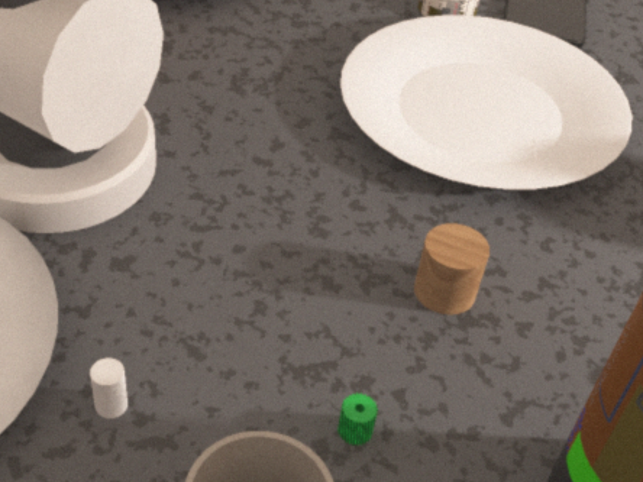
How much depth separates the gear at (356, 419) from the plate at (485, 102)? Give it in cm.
About 25.0 centimeters.

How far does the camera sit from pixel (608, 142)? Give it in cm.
About 70.6 centimeters.

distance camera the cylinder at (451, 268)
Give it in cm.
About 56.3 centimeters.

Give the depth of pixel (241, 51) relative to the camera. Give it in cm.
About 78.2 centimeters.

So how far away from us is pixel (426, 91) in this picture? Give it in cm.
About 75.6 centimeters.

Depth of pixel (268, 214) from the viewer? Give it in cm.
About 64.3 centimeters.

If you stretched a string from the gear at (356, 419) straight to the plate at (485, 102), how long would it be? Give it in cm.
About 34.5 centimeters.

